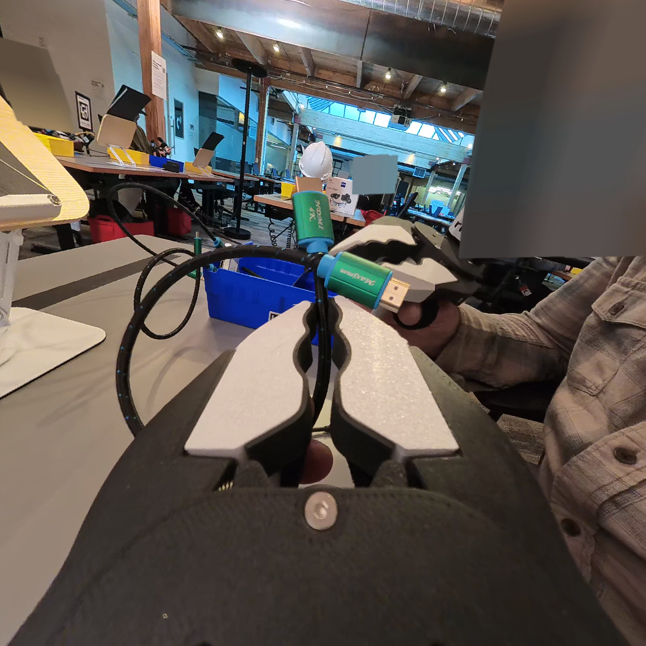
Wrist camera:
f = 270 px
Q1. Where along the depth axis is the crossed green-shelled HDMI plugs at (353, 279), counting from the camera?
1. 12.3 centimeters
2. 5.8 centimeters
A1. 1

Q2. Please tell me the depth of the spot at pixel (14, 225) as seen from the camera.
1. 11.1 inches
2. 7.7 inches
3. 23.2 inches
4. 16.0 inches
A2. 1

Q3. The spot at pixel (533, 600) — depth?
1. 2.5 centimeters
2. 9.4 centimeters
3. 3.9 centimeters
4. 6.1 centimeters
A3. 3

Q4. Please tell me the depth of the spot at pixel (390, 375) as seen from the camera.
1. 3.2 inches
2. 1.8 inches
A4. 1

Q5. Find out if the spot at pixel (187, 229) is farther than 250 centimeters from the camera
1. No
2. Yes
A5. 2

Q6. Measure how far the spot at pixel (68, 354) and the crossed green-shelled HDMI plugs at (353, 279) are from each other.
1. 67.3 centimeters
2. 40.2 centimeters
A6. 2

